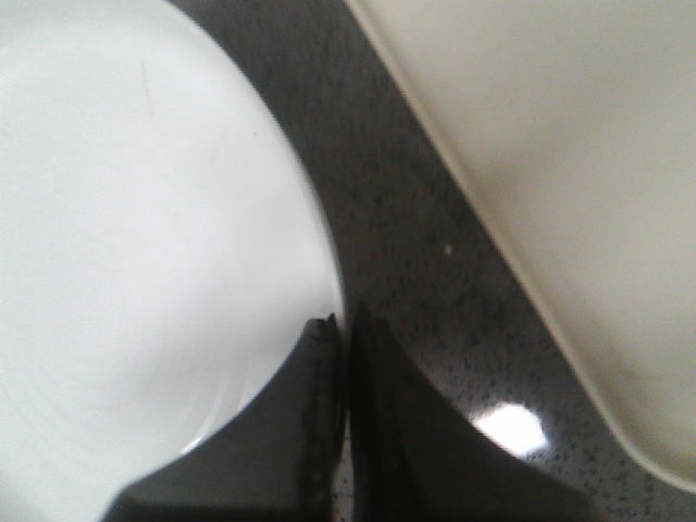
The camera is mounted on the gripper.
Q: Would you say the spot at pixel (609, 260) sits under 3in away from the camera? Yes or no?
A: no
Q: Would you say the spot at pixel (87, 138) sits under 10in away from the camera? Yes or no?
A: yes
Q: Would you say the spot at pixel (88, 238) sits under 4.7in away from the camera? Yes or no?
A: no
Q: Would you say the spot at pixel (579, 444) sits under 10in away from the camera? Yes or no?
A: yes
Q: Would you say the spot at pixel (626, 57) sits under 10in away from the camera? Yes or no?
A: yes
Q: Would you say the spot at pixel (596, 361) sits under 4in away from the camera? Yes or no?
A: no
